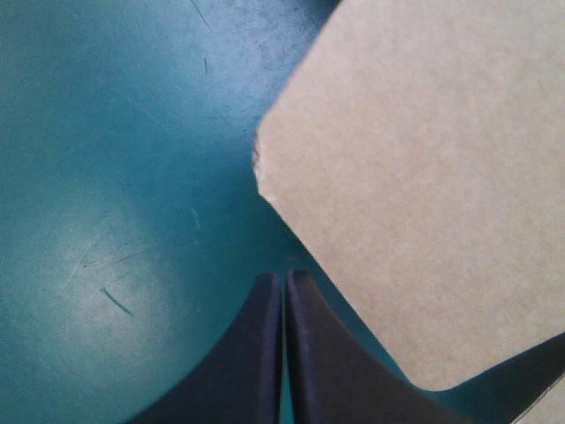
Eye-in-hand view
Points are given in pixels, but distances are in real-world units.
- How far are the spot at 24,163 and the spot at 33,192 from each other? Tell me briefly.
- Looks like 1.4 centimeters.
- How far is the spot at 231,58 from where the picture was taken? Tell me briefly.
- Approximately 20.2 centimeters.
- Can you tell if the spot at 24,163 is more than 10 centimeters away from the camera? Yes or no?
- Yes
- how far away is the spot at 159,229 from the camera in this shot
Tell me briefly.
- 20.8 centimeters or so.
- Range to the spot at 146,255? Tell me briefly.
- Close to 20.9 centimeters.
